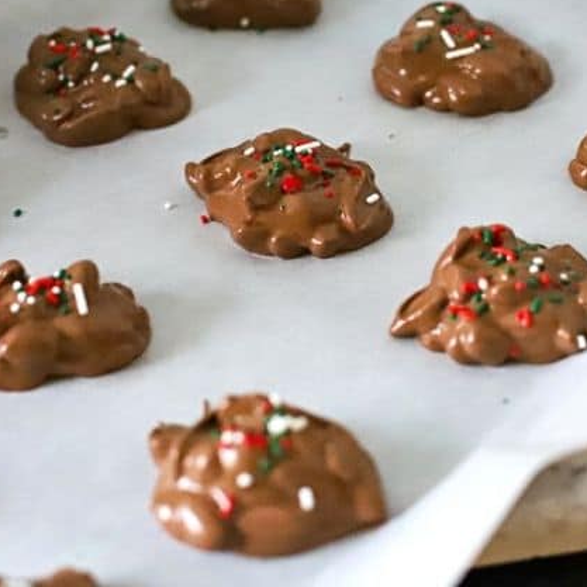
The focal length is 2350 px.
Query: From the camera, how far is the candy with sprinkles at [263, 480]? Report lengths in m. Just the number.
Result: 0.53
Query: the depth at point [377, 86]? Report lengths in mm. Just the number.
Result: 679
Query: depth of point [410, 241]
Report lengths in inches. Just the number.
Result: 24
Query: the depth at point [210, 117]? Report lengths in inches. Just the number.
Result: 26
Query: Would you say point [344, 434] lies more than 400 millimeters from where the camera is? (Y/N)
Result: Y.
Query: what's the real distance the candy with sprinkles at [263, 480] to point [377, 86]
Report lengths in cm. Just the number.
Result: 18
